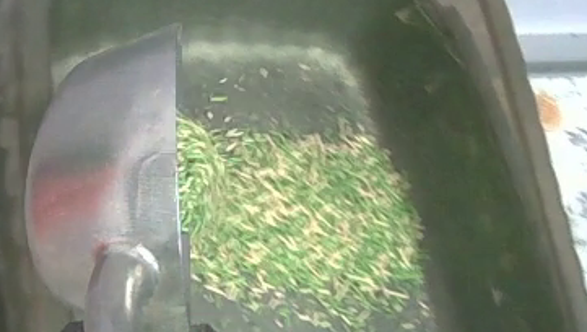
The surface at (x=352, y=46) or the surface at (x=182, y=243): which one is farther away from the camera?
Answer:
Probably the surface at (x=352, y=46).
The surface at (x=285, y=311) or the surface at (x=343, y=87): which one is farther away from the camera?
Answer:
Probably the surface at (x=343, y=87).
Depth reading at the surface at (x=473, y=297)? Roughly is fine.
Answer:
Approximately 37 centimetres.
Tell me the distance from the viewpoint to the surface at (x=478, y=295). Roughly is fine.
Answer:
Its depth is about 37 centimetres.
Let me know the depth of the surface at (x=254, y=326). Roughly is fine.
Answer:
It's 34 centimetres away.
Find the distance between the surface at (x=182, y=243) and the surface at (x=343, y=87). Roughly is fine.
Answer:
Straight line: 29 centimetres.
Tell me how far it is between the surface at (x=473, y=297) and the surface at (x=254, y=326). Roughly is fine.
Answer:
About 12 centimetres apart.
